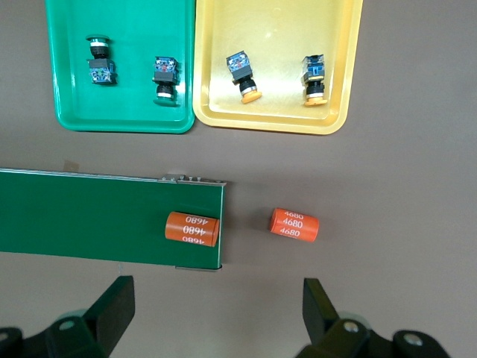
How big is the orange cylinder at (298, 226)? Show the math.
True size ≈ 8.6 cm
Edges: (271, 219), (317, 231)
Apparent size = √((317 - 271)² + (231 - 219)²) = 48 px
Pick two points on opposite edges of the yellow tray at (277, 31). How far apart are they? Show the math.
True size ≈ 26.4 cm
Edges: (195, 61), (353, 67)
Apparent size = √((353 - 195)² + (67 - 61)²) = 158 px
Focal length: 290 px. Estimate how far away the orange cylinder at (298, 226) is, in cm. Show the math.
Depth = focal length · true size / apparent size = 290 · 8.6 / 48 = 52.0 cm
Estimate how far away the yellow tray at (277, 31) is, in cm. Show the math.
Depth = focal length · true size / apparent size = 290 · 26.4 / 158 = 48.5 cm
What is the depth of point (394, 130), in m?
0.514
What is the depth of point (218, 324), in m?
0.608
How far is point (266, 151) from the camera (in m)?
0.534
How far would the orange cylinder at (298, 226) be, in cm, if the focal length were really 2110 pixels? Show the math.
Depth = focal length · true size / apparent size = 2110 · 8.6 / 48 = 378.0 cm
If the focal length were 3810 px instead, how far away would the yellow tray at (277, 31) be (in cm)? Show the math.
Depth = focal length · true size / apparent size = 3810 · 26.4 / 158 = 636.6 cm
